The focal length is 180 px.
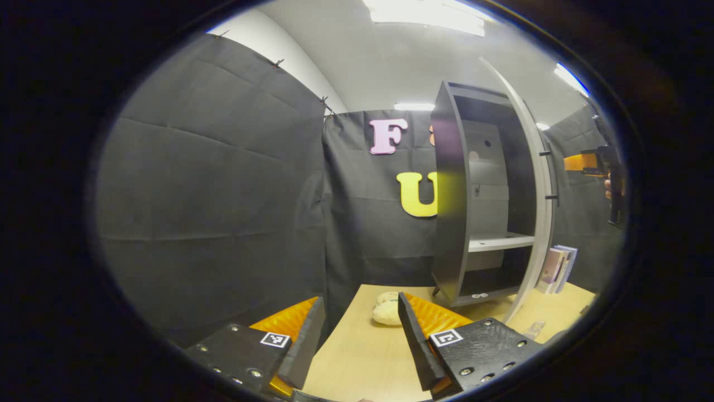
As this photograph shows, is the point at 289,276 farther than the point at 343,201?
No

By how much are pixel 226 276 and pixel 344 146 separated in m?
1.069

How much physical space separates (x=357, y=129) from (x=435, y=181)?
670mm

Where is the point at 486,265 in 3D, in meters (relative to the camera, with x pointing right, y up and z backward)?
(0.584, -0.319, -0.601)

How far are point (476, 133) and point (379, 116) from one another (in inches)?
29.61

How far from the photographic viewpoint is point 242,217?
1.797ft

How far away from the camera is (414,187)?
1.018 m

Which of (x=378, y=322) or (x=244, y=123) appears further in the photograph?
(x=244, y=123)

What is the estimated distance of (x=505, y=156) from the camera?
0.603 meters

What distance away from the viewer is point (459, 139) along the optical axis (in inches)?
16.64

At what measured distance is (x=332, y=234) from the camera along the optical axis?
1.024m

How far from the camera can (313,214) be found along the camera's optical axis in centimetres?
95.3

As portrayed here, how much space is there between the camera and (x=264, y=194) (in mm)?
656

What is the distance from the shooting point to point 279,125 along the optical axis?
28.61 inches

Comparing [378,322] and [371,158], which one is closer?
[378,322]

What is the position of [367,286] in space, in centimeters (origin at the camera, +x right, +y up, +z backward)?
(5.2, -47.2, -80.4)

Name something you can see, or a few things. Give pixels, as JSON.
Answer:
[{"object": "clear bottle", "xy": [534, 330]}, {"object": "cabinet", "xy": [474, 196]}, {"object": "tabletop", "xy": [357, 357]}]

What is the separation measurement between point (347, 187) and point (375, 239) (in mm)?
381
